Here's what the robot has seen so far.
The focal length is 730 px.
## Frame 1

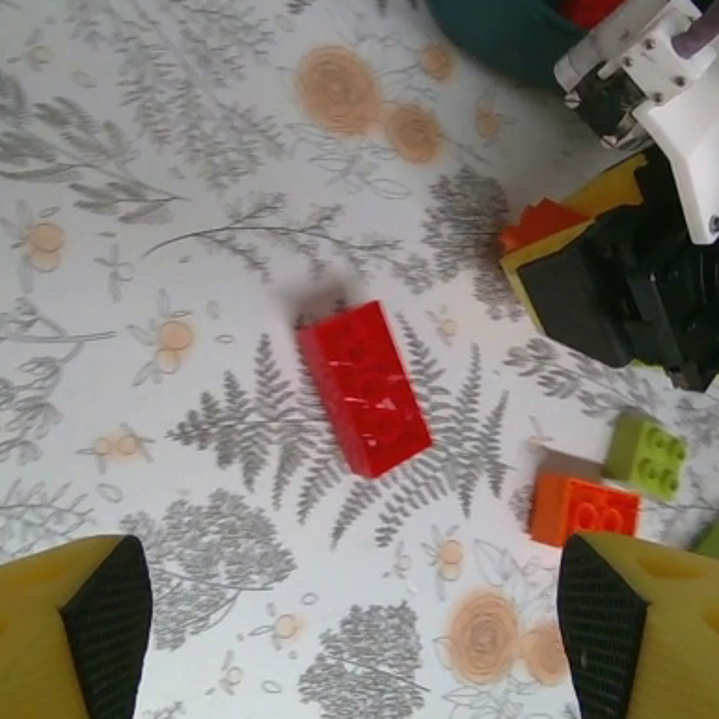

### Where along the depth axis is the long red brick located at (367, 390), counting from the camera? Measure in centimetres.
28.5 cm

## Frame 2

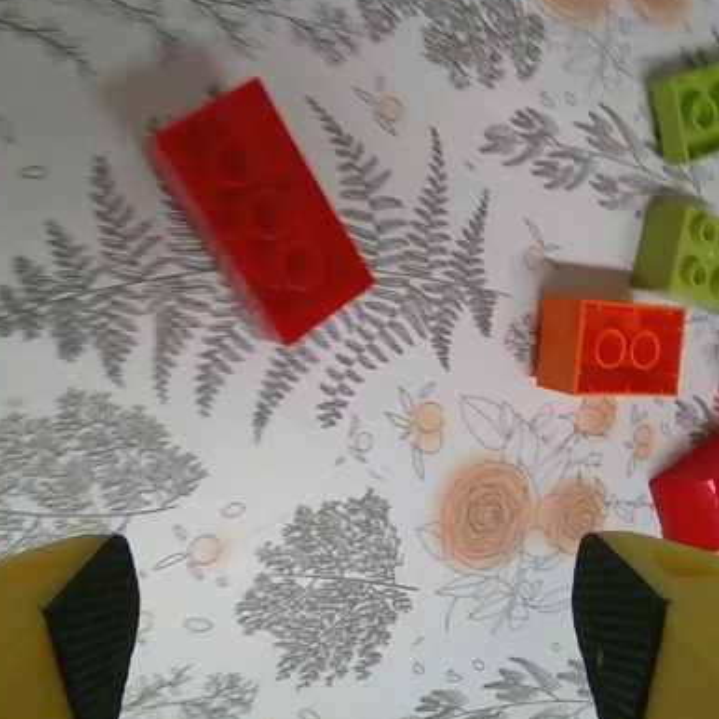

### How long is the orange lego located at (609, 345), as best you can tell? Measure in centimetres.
5.2 cm

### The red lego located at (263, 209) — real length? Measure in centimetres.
6.3 cm

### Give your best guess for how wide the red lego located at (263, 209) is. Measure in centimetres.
3.2 cm

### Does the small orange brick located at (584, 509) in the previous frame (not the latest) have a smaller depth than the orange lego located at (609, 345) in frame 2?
no

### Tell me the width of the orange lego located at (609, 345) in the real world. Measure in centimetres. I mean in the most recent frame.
3.1 cm

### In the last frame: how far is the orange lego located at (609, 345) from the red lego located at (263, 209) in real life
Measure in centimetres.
12.9 cm

